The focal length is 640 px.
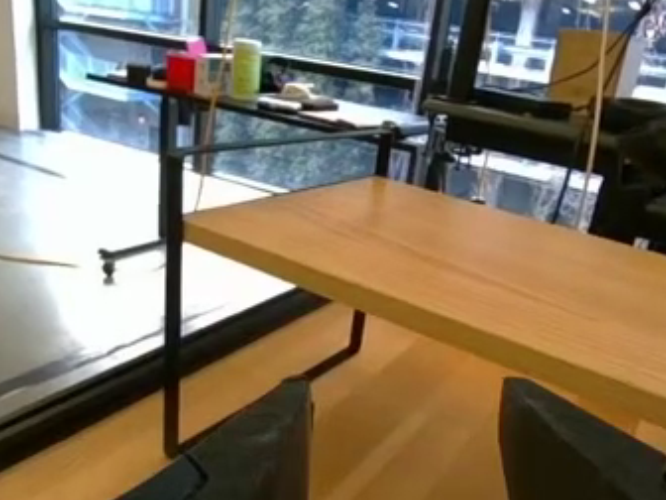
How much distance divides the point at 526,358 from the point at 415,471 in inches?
8.76

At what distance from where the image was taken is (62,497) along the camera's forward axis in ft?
1.08

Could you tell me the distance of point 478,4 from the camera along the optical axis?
1.18 metres

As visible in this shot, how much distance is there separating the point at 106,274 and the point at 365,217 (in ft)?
8.91

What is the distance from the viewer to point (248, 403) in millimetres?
436

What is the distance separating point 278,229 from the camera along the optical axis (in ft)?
0.83

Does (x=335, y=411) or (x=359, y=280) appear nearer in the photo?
(x=359, y=280)

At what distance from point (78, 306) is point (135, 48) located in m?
2.52

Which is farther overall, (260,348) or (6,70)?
(6,70)

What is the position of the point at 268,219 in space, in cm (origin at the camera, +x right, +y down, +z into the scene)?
(-2.6, -1.2, 26.8)

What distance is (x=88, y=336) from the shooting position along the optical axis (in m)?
2.30

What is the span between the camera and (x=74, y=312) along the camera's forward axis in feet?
8.03

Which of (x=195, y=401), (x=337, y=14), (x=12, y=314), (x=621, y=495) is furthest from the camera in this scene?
(x=337, y=14)

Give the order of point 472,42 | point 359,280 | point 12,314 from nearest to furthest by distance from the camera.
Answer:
point 359,280
point 472,42
point 12,314

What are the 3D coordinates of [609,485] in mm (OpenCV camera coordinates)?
(29, 25, 65)

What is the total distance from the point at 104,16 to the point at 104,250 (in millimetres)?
2195

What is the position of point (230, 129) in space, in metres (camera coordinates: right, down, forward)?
(-0.427, -0.498, 2.754)

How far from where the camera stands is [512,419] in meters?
0.09

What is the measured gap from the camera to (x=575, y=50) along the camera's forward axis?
4.159 ft

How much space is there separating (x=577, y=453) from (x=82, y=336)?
2.42 meters

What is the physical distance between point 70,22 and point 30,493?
4878mm

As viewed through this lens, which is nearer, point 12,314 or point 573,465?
point 573,465

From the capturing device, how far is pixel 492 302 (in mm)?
221
